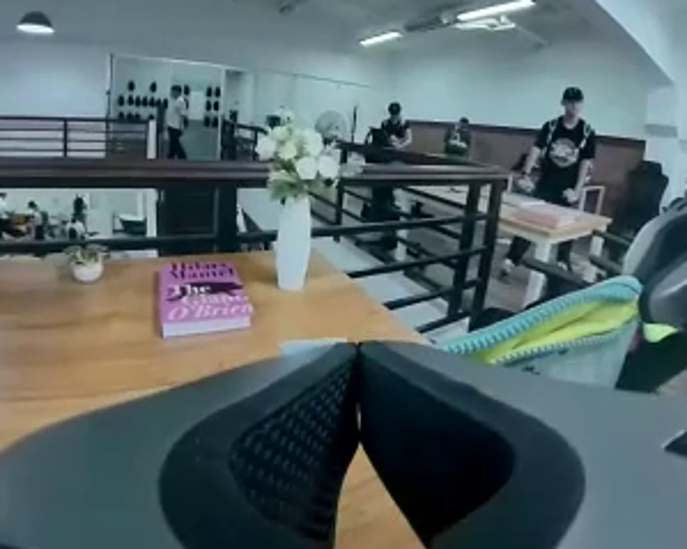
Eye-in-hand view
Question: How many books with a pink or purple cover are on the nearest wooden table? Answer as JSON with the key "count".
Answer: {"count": 1}

Question: Need to know the nearer one: the surface at [33, 111] or the pouch at pixel [566, 320].
Answer: pouch at pixel [566, 320]

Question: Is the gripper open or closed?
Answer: The gripper is closed, with its fingertips meeting.

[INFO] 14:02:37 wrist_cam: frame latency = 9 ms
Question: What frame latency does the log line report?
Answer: The log line reports a frame latency of 9 ms.

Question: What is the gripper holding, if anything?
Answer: The gripper isn't holding anything.

